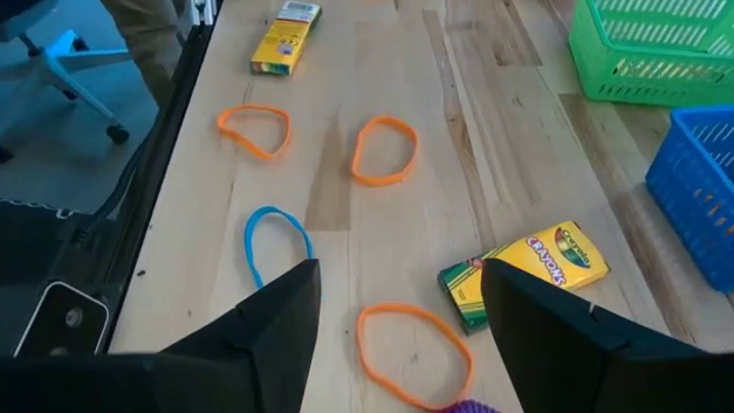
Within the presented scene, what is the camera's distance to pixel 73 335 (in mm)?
182

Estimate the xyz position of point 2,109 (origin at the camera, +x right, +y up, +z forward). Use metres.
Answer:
(-1.351, 0.360, 1.412)

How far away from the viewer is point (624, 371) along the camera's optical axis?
2.15 inches

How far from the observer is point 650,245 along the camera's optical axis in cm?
24.5

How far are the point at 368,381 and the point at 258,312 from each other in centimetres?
14.8

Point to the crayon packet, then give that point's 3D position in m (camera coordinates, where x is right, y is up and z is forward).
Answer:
(546, 256), at (0.107, -0.030, 0.225)

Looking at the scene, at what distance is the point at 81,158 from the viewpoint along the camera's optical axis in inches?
53.47

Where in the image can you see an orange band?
(413, 349)

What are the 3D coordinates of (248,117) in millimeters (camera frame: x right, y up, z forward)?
(-96, 72, 309)

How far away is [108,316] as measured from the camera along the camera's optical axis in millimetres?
205

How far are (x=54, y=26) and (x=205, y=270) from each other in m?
1.99

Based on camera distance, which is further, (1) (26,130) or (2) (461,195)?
(1) (26,130)

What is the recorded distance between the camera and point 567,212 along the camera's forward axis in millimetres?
259

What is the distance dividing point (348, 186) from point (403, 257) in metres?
0.07

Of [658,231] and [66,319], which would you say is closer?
[66,319]

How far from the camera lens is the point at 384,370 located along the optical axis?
20.2cm

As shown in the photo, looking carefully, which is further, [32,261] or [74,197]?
[74,197]

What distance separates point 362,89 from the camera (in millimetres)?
329

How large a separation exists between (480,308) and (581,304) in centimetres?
14.2
